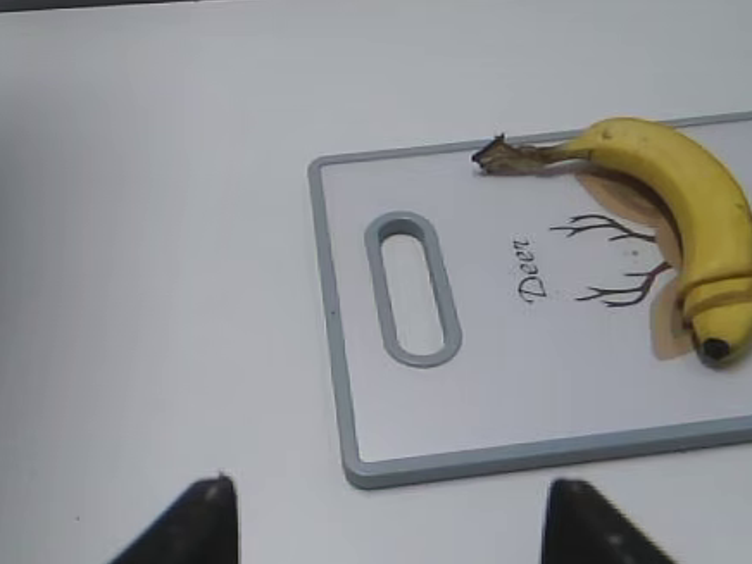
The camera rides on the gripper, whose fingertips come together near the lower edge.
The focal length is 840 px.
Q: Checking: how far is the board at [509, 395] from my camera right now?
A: Around 409 millimeters.
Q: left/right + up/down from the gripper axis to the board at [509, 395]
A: 61 millimeters right; 106 millimeters down.
